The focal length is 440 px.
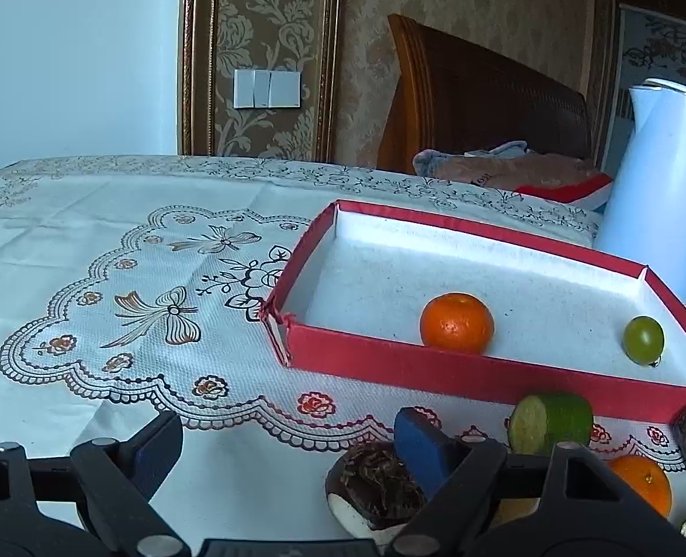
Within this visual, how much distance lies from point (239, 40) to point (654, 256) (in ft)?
2.818

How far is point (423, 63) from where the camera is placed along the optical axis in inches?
45.49

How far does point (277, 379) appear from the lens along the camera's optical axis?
0.215m

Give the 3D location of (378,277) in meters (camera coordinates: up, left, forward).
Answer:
(0.001, -0.026, 0.326)

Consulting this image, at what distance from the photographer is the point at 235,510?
0.145 m

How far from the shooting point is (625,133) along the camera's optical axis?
2.933 meters

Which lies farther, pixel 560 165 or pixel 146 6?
pixel 560 165

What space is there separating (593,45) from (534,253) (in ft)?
9.085

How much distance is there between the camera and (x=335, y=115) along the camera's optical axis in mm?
1148

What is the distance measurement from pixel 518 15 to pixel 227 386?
2.004 metres

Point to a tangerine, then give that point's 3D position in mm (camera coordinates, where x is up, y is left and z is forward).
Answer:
(457,323), at (-24, -62, 231)

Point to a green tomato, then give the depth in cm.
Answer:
[643,340], 25.3 cm

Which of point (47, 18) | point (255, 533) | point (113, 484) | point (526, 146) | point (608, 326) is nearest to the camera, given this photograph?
point (113, 484)

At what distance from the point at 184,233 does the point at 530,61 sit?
1988mm

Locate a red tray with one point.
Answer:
(411, 369)

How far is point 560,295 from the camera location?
0.340m

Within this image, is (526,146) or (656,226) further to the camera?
(526,146)

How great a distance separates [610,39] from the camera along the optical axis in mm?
2388

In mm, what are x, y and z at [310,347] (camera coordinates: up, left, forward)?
(-33, 15, 209)

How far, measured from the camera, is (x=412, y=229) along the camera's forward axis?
0.373m
